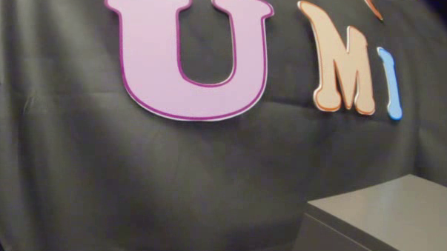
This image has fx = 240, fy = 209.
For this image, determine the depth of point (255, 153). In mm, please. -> 478 millimetres
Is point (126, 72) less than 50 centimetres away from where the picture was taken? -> yes
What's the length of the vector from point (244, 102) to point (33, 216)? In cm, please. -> 44 centimetres
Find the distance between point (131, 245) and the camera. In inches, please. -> 16 inches
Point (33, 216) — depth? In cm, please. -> 28 centimetres
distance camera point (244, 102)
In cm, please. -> 45 centimetres
